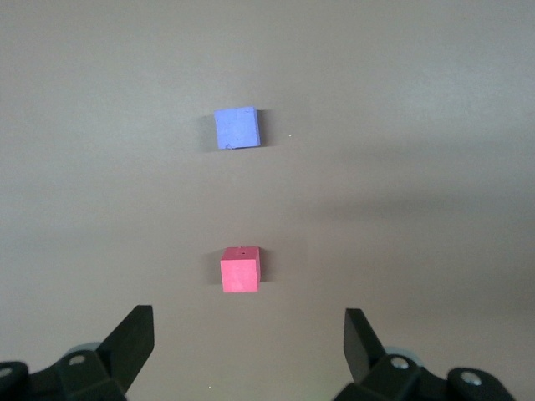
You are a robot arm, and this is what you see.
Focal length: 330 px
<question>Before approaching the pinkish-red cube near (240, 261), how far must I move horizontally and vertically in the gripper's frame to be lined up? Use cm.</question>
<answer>4.0 cm left, 6.6 cm down</answer>
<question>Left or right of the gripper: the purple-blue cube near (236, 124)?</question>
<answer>Left</answer>
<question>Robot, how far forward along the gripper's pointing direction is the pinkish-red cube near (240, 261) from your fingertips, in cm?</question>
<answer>37.2 cm</answer>
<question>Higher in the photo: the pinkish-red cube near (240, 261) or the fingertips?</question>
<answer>The pinkish-red cube near (240, 261)</answer>
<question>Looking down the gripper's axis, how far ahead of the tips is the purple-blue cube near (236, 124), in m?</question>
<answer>0.342 m</answer>
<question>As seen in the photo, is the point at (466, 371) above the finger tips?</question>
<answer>No</answer>
